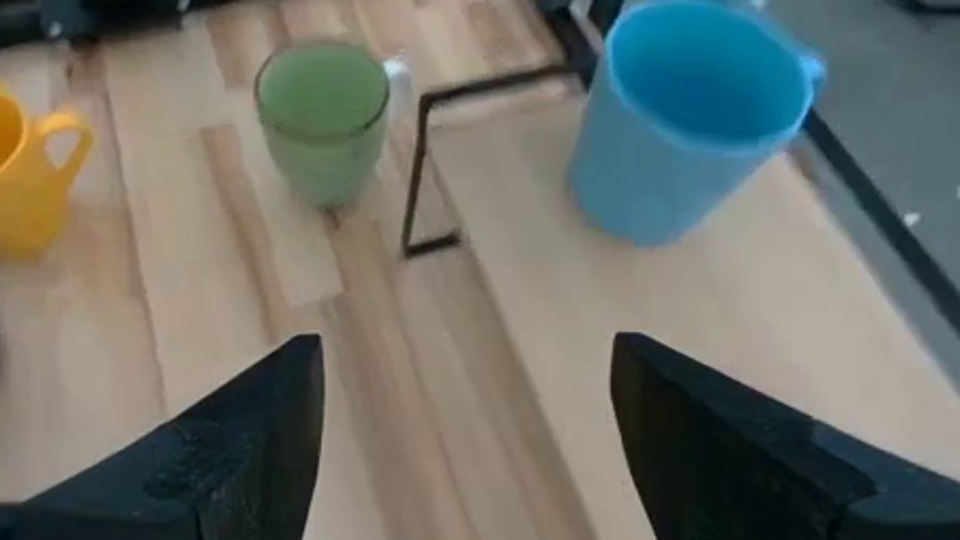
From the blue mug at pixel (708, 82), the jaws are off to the left as seen in the photo.
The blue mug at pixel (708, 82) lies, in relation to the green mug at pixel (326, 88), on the right side of it in the image.
